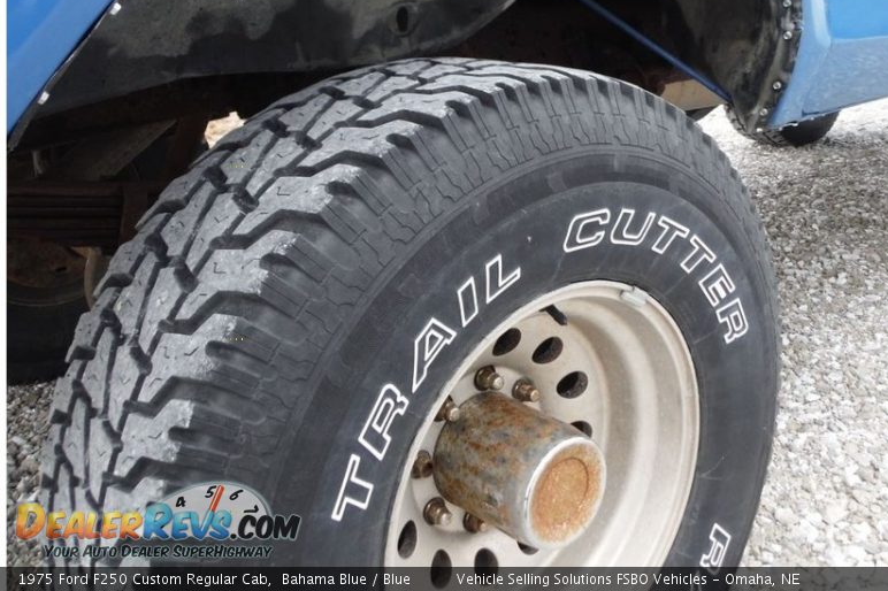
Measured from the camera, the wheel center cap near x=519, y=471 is 1.4 meters away.
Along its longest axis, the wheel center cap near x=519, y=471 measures 0.2 meters.
